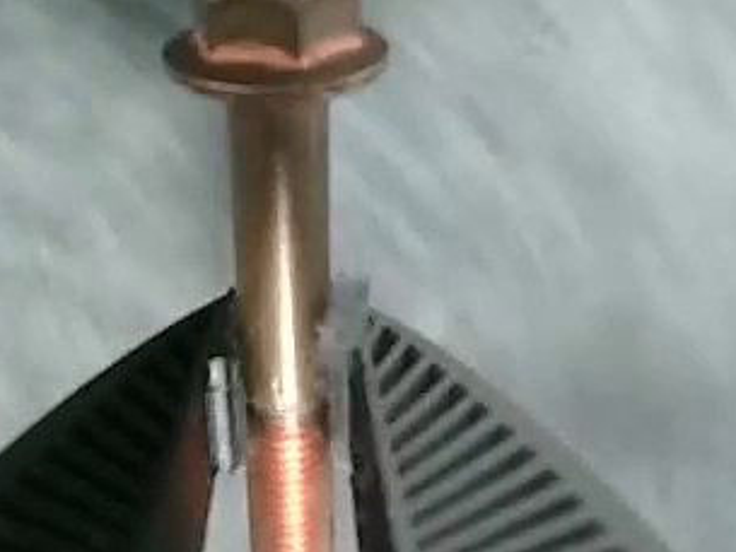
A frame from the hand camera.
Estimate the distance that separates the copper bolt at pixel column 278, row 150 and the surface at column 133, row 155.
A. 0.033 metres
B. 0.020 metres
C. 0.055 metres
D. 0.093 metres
C
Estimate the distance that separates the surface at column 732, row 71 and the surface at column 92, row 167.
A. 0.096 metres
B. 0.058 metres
A
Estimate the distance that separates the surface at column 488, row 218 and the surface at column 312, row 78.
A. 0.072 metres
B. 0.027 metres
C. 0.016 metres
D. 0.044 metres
A
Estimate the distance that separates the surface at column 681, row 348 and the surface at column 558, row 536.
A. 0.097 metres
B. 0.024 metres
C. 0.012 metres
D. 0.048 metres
A
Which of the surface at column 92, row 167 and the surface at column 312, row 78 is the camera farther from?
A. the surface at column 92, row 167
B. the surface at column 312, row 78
A
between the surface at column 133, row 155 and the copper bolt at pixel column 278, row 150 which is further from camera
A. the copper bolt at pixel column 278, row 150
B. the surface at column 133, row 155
B
